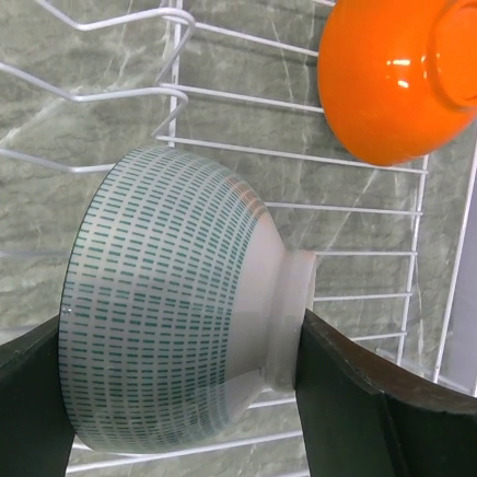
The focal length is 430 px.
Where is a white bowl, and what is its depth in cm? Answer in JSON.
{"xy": [188, 295], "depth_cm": 11.1}
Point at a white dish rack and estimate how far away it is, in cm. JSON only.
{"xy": [183, 24], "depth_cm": 24.4}
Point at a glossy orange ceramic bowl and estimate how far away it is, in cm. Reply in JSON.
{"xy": [411, 68], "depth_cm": 22.5}
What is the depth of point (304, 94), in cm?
28.1
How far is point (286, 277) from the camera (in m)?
0.129
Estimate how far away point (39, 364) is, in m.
0.103
